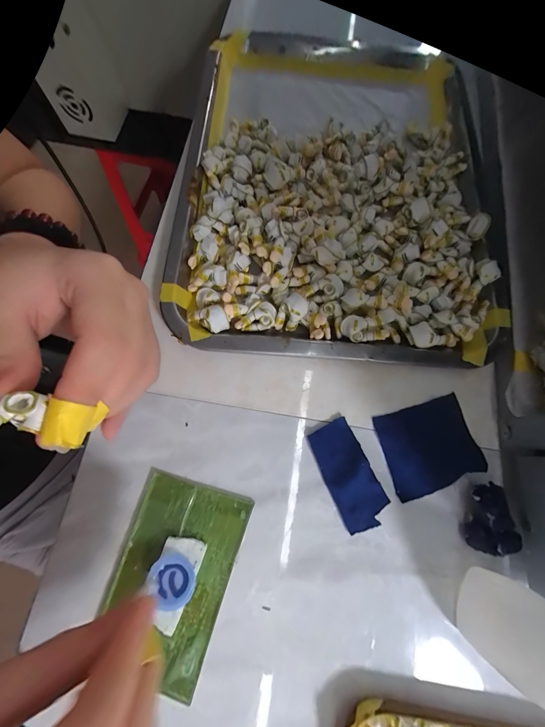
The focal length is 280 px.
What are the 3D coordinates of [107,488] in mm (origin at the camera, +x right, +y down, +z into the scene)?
(-109, 82, 183)

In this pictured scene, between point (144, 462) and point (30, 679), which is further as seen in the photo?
point (144, 462)

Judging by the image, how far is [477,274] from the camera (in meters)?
0.213

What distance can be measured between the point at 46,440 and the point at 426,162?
0.332 metres

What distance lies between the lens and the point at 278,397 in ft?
0.666

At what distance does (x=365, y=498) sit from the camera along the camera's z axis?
186mm

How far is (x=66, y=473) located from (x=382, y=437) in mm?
342

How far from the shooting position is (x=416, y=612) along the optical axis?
0.564ft

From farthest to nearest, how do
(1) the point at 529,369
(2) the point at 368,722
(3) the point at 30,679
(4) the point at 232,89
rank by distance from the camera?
(4) the point at 232,89 > (1) the point at 529,369 > (2) the point at 368,722 > (3) the point at 30,679

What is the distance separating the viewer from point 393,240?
22.8 centimetres

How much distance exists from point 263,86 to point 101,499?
39.4 cm

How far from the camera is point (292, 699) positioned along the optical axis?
158mm

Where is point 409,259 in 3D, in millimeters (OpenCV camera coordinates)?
(108, -82, 219)

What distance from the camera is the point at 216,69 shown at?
0.277m

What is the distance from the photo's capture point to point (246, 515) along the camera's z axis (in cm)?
18.1

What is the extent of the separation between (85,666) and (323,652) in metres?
0.131

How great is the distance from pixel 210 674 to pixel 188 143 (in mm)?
398

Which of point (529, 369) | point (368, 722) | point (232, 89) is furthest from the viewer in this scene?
point (232, 89)

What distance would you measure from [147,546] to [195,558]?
0.031 metres

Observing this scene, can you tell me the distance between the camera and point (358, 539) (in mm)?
182

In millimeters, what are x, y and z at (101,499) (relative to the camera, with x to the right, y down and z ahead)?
(-112, 89, 182)

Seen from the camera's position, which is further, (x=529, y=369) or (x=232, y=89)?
(x=232, y=89)
